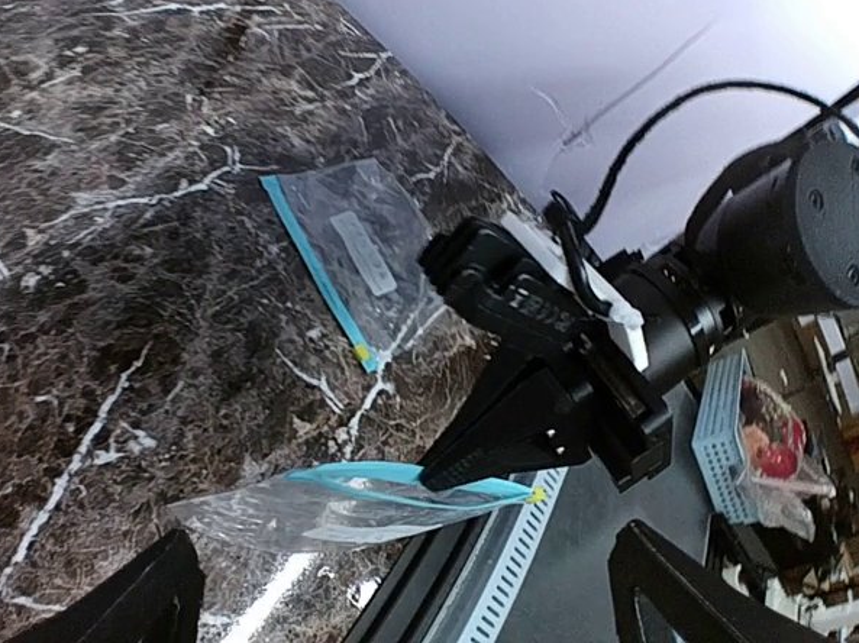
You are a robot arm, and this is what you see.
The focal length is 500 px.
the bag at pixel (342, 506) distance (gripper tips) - 13.7 centimeters.
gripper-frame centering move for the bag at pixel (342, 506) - Left by 2.8 centimeters and down by 9.2 centimeters.
